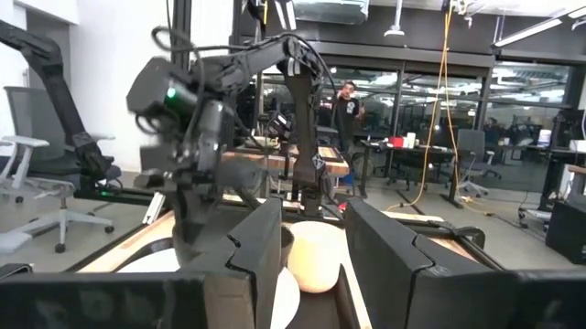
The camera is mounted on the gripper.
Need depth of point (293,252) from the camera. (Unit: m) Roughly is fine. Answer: 0.5 m
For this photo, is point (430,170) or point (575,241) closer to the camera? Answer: Point (575,241)
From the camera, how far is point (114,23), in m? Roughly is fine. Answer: 3.9 m
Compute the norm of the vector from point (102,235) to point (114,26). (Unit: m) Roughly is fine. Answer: 2.9 m
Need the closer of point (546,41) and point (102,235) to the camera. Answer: Point (102,235)
